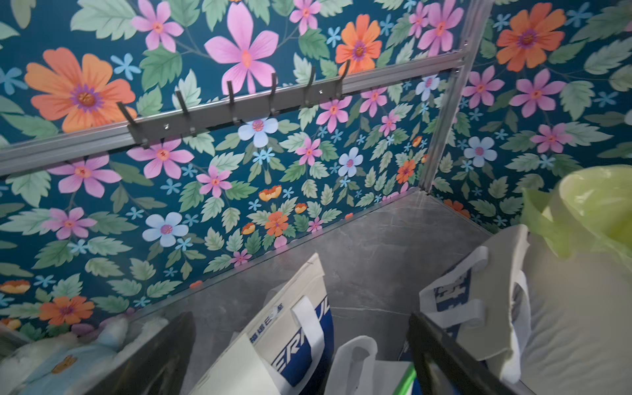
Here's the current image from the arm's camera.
[request] Where does the plain white sheet located at (232,365) sit relative to the end effector, in its frame, along all three axes?
[reply] Left 3 inches, down 6 inches, forward 3 inches.
